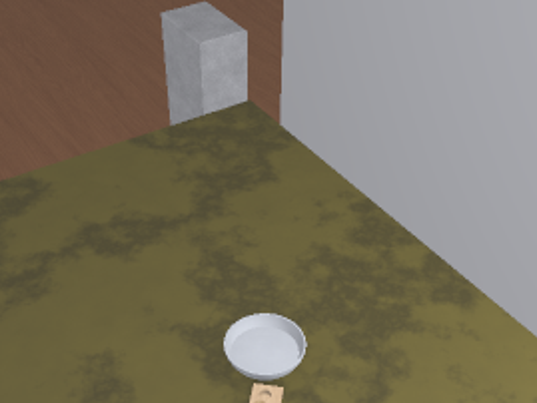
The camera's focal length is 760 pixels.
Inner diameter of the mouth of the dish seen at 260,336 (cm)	11.5 centimetres
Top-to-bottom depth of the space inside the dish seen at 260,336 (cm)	1.9 centimetres
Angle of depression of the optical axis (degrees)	38°
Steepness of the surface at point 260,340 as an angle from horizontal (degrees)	0°
